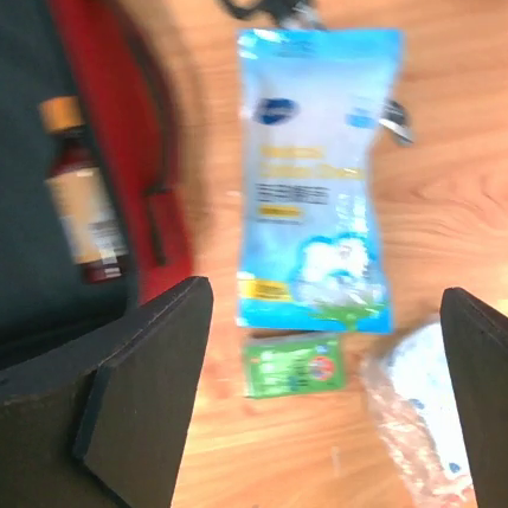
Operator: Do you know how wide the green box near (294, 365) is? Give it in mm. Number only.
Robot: 36
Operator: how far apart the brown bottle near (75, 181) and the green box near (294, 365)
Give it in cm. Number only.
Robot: 15.8
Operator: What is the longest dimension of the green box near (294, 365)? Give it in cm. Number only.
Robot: 5.8
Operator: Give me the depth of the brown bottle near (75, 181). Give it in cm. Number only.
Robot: 26.2
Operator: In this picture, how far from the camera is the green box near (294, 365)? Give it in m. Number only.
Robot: 0.302
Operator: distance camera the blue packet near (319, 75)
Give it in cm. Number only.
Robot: 28.6
